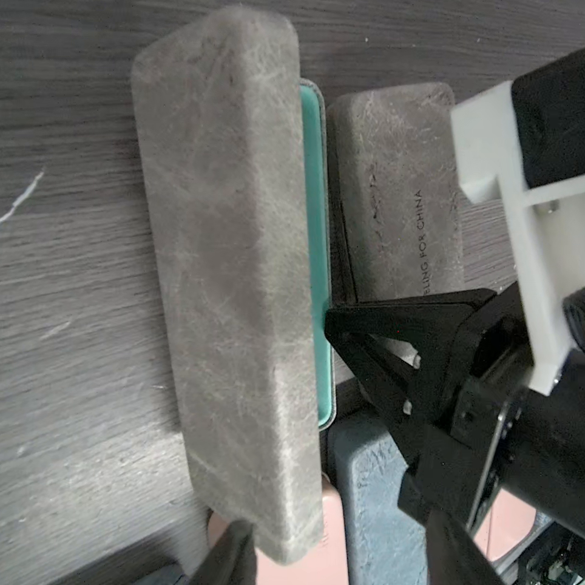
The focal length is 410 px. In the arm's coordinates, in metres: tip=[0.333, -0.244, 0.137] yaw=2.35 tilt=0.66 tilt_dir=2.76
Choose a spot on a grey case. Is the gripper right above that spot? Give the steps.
Grey case: pixel (214, 78)
Where the gripper would land: (227, 431)
Gap right in the picture ≈ -0.002 m
Gap up in the picture ≈ 0.106 m
Picture right, in the arm's axes = (cos(yaw), sin(yaw)) = (cos(2.35), sin(2.35)) = (-0.703, 0.711)
Picture up, in the arm's axes = (-sin(yaw), cos(yaw)) = (-0.711, -0.703)
Move = gap right * picture right + gap up * picture up = -0.002 * (-0.703, 0.711) + 0.106 * (-0.711, -0.703) = (-0.074, -0.076) m
Goal = tip + move = (0.333, -0.244) + (-0.074, -0.076) = (0.259, -0.320) m
Length of the move = sqrt((-0.074)^2 + (-0.076)^2) = 0.106 m
Lined up (within 0.02 m)? 0.106 >= 0.02, so no
